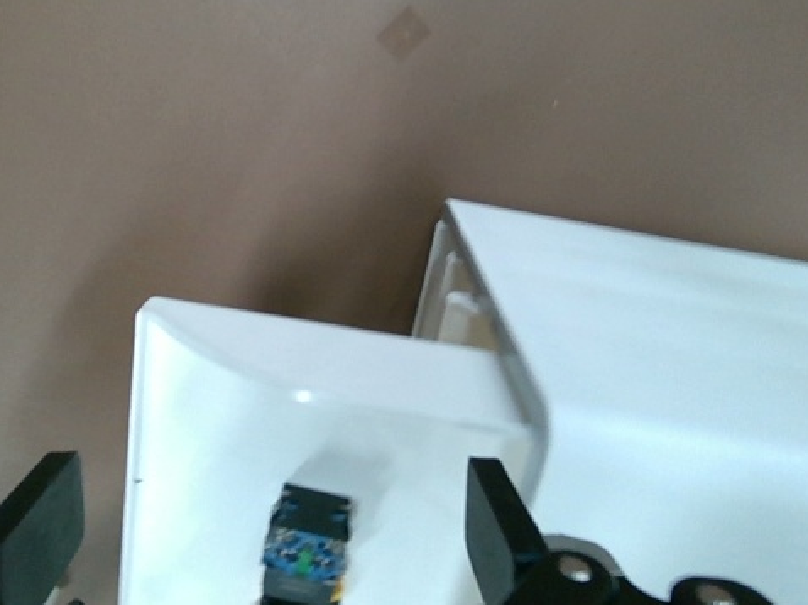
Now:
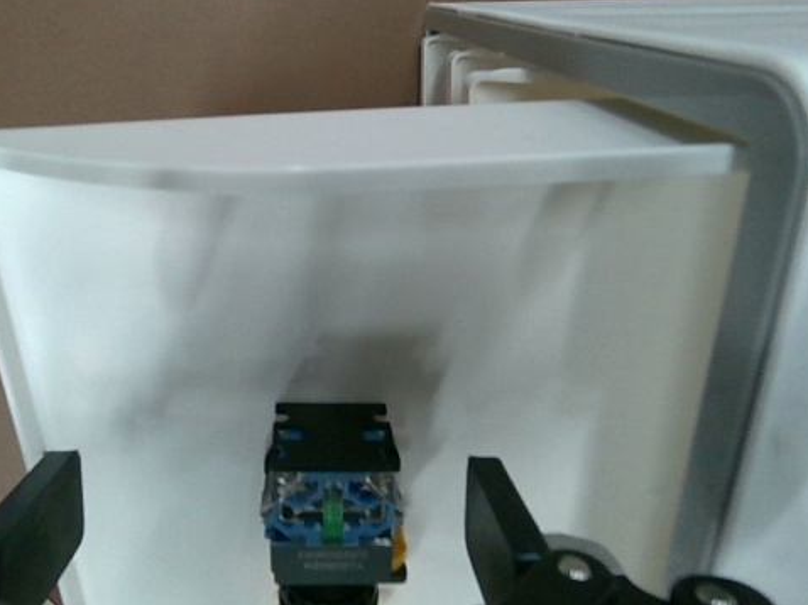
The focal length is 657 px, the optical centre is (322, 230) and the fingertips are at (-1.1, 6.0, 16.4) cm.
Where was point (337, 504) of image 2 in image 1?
[308, 553]
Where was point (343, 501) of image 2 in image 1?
[312, 552]
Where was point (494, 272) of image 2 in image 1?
[427, 443]
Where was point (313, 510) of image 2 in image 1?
[294, 553]
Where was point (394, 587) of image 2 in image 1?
out of view
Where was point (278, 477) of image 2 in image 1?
[278, 529]
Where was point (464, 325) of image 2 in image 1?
[404, 462]
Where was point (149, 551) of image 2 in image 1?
[180, 557]
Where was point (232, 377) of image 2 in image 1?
[262, 462]
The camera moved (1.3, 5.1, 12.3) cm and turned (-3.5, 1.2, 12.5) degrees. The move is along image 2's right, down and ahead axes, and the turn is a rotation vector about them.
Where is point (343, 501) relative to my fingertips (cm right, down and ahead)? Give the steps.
In image 1: (312, 552)
Lens distortion: small
Corrected for the turn = (312, 552) rotated by (3.5, -1.2, -12.5) degrees = (363, 500)
Parallax in x = 363 - 343 = 20 px
Pixels from centre = 363 - 322 = 41 px
Depth = (focal length × move right - pixels from centre × move ahead) / parallax = (657 × 1.3 - 41 × 12.3) / 20 = (854.1 - 504.3) / 20 = 349.8 / 20 = 17.5 cm
Right of the camera = (x - centre x) × depth / focal length = (343 - 322) × 17.5 / 657 = 0.6 cm
Down from the camera = (y - centre y) × depth / focal length = (501 - 230) × 17.5 / 657 = 7.2 cm
Offset = (right, down, depth) - fingertips = (0.6, 7.2, 17.5) - (-1.1, 6.0, 16.4) = (1.7, 1.2, 1.1) cm
Between the fingers? maybe
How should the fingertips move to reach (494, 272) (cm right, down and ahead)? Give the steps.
In image 1: (427, 443)
Lens distortion: small
Corrected for the turn = (427, 443) rotated by (3.5, -1.2, -12.5) degrees = (450, 374)
Parallax in y = 374 - 272 = 102 px
Pixels from centre = 374 - 230 = 144 px
Depth = (focal length × move down - pixels from centre × move ahead) / parallax = (657 × 5.1 - 144 × 12.3) / 102 = (3350.7 - 1771.2) / 102 = 1579.5 / 102 = 15.5 cm
Right of the camera = (x - centre x) × depth / focal length = (494 - 322) × 15.5 / 657 = 4.1 cm
Down from the camera = (y - centre y) × depth / focal length = (272 - 230) × 15.5 / 657 = 1.0 cm
Offset = (right, down, depth) - fingertips = (4.1, 1.0, 15.5) - (-1.1, 6.0, 16.4) = (5.2, -5.0, -0.9) cm
Between the fingers? no
